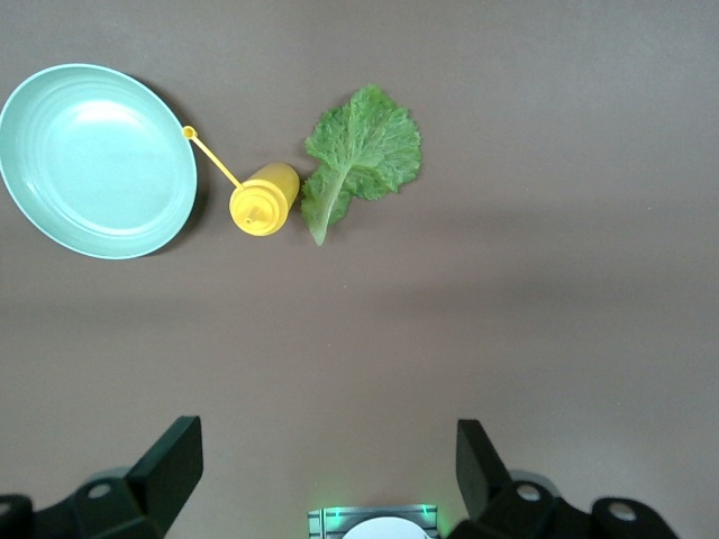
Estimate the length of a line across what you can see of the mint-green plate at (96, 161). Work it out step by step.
Actual size ≈ 19.7 cm
Opposite edges: (98, 66), (98, 257)
Size in the image = 257 - 66 = 191 px
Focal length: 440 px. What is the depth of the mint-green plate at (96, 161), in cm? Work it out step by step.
Distance = focal length · actual size / size in the image = 440 · 19.7 / 191 = 45.4 cm
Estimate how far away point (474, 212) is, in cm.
51.2
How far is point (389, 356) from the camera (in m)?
0.57
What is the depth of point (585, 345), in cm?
58.0
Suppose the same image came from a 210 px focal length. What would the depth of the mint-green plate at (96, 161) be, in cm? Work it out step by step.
Distance = focal length · actual size / size in the image = 210 · 19.7 / 191 = 21.7 cm
